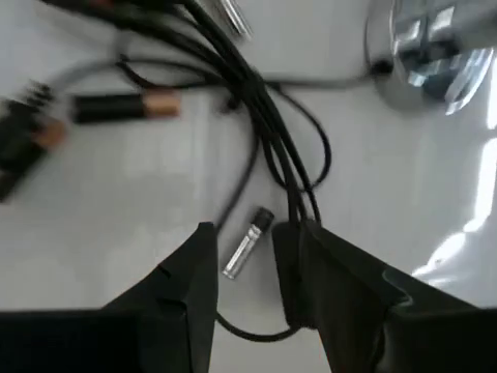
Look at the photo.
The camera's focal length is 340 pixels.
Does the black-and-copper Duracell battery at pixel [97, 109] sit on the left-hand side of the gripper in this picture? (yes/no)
yes

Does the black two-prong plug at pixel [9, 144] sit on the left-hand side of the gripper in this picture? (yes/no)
yes

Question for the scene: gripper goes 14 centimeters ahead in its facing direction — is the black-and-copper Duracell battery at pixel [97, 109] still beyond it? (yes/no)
no

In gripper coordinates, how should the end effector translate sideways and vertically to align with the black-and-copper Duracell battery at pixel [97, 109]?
left: 0.072 meters and up: 0.034 meters

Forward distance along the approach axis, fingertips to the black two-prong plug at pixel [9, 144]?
0.040 meters

